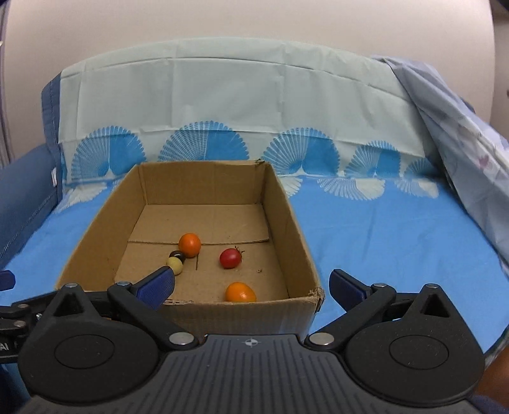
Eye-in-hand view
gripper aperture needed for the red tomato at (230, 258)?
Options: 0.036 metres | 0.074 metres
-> 0.036 metres
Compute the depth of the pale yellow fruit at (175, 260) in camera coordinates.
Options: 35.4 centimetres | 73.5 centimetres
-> 35.4 centimetres
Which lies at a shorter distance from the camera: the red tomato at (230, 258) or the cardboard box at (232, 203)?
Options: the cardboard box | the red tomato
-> the red tomato
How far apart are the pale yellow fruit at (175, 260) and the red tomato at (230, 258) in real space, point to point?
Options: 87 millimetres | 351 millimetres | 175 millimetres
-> 87 millimetres
